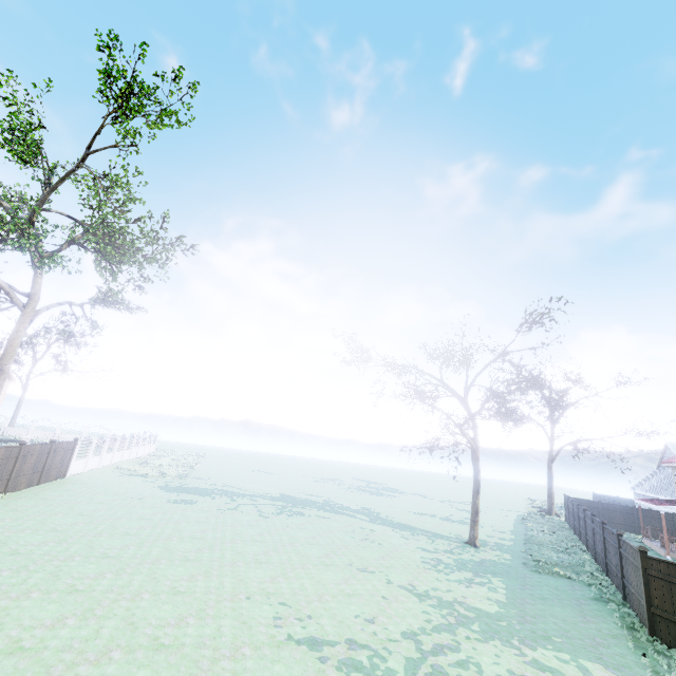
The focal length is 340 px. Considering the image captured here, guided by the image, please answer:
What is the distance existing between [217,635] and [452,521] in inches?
927

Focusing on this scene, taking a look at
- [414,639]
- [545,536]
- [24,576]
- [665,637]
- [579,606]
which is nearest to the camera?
[414,639]

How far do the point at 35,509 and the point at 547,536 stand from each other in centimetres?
3070

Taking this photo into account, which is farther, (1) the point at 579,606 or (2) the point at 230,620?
(1) the point at 579,606

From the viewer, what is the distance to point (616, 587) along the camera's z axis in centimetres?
1441

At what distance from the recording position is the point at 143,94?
26797mm

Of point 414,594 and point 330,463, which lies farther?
point 330,463

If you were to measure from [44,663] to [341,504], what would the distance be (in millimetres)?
22781

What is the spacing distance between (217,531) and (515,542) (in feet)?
60.3

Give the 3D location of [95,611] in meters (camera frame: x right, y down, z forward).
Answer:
(-5.79, 6.53, 8.08)

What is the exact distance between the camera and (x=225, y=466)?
1737 inches

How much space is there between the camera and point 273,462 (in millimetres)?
60406

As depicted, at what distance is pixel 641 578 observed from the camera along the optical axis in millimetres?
10773

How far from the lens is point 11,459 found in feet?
54.9

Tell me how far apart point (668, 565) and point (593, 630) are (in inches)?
119

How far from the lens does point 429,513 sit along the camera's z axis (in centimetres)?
2867

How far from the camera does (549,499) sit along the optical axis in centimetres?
3569

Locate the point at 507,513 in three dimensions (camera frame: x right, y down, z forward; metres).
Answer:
(17.04, 17.67, 33.97)

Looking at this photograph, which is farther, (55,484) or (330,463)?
(330,463)

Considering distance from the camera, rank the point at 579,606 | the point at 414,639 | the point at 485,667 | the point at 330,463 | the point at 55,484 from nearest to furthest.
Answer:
the point at 485,667
the point at 414,639
the point at 579,606
the point at 55,484
the point at 330,463

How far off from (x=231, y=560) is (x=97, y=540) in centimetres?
508

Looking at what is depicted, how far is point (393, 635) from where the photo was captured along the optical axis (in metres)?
8.72

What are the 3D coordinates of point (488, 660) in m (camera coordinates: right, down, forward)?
(3.63, 7.79, 8.16)
